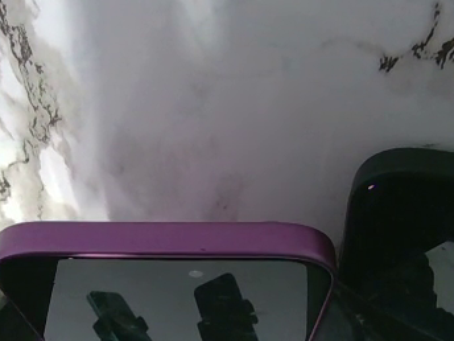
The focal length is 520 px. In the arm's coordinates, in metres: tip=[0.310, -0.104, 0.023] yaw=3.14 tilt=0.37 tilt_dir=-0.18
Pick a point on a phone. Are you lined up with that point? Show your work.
Phone: at (128, 328)
Spot straight below the gripper: (176, 277)
Gap right in the image ~ -0.003 m
Gap up in the image ~ 0.006 m (measured in the arm's xy plane; from this camera angle, the point appears below the landing spot)
Image right, in the arm's axes = (cos(yaw), sin(yaw)) = (cos(3.14), sin(3.14)) = (-1.000, 0.002)
Image up, in the arm's axes = (-sin(yaw), cos(yaw)) = (-0.002, -1.000)
Move = gap right * image right + gap up * image up = -0.003 * (-1.000, 0.002) + 0.006 * (-0.002, -1.000) = (0.003, -0.006) m
New position = tip + move = (0.310, -0.104) + (0.003, -0.006) = (0.313, -0.110) m
Distance to move = sqrt(0.003**2 + (-0.006)**2) = 0.007 m
Lined up (within 0.02 m)? 0.007 < 0.02, so yes
